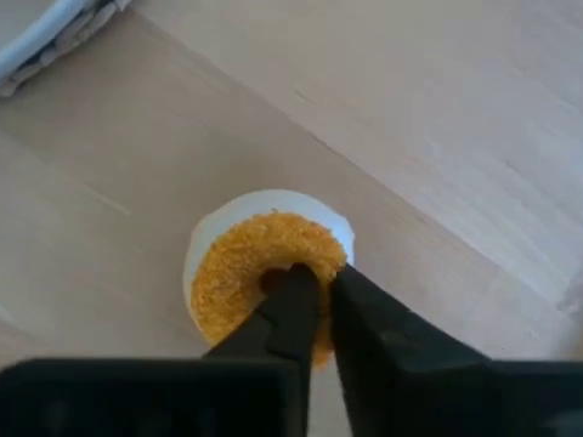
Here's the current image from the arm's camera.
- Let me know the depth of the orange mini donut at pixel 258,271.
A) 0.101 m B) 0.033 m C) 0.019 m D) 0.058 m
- A) 0.101 m
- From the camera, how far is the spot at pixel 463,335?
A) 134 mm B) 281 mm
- A) 134 mm
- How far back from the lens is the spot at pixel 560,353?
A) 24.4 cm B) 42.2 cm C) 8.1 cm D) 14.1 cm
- D) 14.1 cm
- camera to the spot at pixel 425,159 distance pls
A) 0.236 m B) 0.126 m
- B) 0.126 m
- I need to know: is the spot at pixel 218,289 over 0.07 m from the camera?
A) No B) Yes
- B) Yes
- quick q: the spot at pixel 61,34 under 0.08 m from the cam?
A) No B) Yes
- A) No
